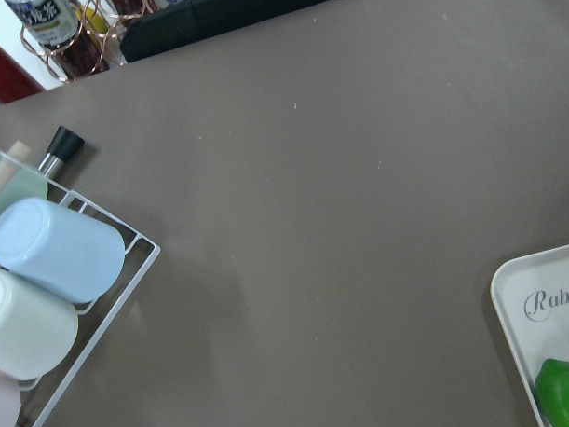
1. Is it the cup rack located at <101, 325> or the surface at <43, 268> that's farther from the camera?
The cup rack located at <101, 325>.
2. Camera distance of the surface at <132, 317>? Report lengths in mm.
About 456 mm.
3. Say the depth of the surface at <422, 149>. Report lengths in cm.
About 48.1 cm.
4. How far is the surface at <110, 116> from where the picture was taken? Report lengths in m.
About 0.537 m.
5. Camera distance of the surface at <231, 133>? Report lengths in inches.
About 20.1 in.
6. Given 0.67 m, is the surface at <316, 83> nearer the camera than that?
Yes.
